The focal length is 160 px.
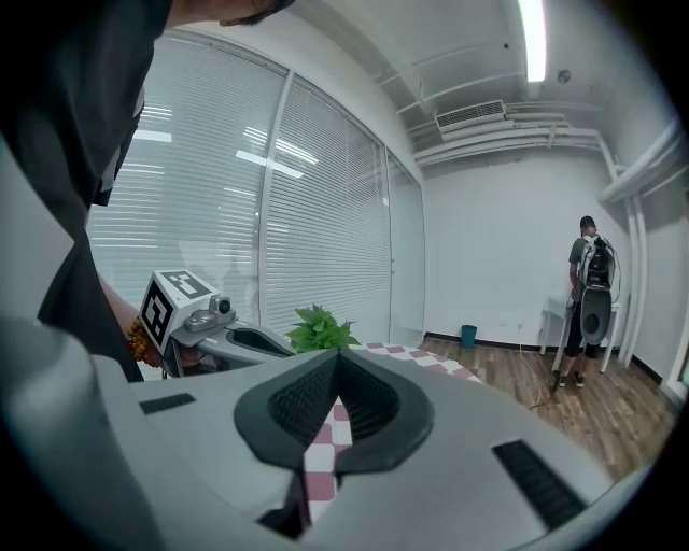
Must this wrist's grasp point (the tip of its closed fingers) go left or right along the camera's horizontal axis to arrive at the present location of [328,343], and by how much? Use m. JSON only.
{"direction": "left", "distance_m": 0.039}

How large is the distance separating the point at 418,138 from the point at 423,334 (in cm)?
317.1

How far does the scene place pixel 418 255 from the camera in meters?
2.025

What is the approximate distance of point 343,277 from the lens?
101.8cm

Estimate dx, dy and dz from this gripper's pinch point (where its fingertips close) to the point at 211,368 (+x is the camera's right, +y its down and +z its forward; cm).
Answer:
(-13.2, 4.9, 2.2)

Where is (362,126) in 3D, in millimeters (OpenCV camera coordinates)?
(173, -1326, 1180)

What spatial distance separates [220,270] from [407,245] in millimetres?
1738

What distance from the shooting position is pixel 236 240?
577 millimetres

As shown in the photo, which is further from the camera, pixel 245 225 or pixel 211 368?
pixel 245 225

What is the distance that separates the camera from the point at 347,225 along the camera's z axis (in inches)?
40.90

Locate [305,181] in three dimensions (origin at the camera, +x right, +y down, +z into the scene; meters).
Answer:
(-0.206, -0.493, 0.804)

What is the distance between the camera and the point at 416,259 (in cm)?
197.2

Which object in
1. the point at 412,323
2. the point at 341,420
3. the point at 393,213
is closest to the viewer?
the point at 341,420

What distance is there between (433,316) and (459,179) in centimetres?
220.3

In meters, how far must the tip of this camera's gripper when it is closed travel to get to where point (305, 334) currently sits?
0.392

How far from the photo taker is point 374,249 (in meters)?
1.260

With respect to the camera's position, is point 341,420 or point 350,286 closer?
point 341,420

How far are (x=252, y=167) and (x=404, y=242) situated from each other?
1.539m

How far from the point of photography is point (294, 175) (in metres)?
0.756

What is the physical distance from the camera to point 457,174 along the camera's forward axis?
2028 millimetres

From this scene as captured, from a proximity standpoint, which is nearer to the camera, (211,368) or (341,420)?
(211,368)

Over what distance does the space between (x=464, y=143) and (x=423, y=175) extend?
0.875 meters

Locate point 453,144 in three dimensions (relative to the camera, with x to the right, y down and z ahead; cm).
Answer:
(150.4, -173.3, 161.2)

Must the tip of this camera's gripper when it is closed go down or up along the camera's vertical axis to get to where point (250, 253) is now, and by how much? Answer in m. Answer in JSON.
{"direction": "up", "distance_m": 0.130}

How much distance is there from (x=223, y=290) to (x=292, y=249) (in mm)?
356

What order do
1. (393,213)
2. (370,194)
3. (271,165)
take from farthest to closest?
(393,213) > (370,194) > (271,165)

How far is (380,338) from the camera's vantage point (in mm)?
1346
